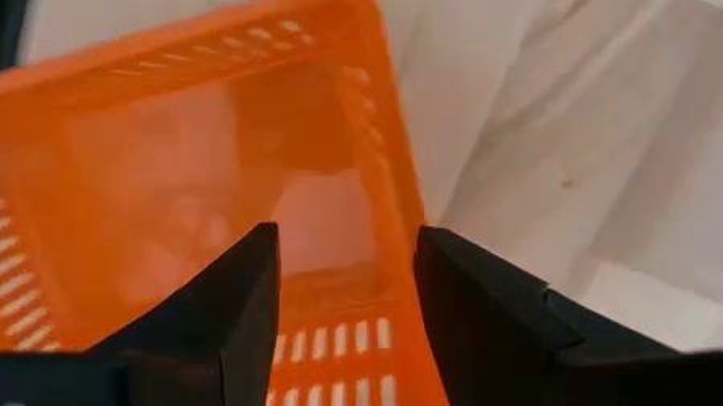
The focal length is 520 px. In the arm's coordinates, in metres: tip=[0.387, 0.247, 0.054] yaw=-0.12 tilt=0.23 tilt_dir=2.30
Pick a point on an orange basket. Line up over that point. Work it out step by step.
Orange basket: pixel (21, 203)
Going straight down, the gripper lands at: (367, 174)
Error right in the picture ≈ -0.121 m
Error up in the picture ≈ -0.016 m
Picture right, in the arm's axes = (cos(yaw), sin(yaw)) = (cos(-0.12), sin(-0.12)) = (0.993, -0.120)
Picture up, in the arm's axes = (-sin(yaw), cos(yaw)) = (0.120, 0.993)
Move = error right × picture right + error up × picture up = -0.121 × (0.993, -0.120) + (-0.016) × (0.120, 0.993) = (-0.122, -0.001) m
New position = tip + move = (0.387, 0.247) + (-0.122, -0.001) = (0.265, 0.246) m
Distance to move = √((-0.122)² + (-0.001)²) = 0.122 m
Lined up already (within 0.02 m)? 0.122 ≥ 0.02, so no
